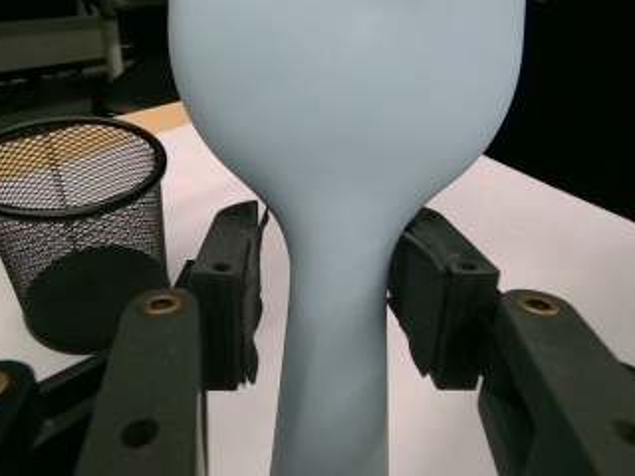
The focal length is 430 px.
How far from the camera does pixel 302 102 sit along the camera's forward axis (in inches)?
3.02

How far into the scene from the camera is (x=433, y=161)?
0.283ft

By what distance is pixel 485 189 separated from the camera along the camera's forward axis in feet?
1.432

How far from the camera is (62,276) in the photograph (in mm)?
189

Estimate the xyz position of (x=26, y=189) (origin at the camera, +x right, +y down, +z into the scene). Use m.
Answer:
(-0.157, -0.026, 0.223)

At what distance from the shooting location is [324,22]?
72 mm

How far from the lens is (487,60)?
0.270 ft

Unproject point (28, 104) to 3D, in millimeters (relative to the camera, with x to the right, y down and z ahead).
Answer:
(-1157, -536, 1654)

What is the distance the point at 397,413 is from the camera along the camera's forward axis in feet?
0.765

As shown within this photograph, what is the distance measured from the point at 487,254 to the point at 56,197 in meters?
0.312

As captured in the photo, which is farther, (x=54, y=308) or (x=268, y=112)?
(x=54, y=308)

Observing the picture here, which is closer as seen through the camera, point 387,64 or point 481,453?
point 387,64

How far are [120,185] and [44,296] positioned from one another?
0.077 metres

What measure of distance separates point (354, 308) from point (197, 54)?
0.056m

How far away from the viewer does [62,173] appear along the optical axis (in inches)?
9.25

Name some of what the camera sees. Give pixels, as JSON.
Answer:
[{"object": "black mesh cup", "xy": [64, 229]}]

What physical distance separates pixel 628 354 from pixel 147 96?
96.3cm

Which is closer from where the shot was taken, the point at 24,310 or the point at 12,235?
the point at 12,235
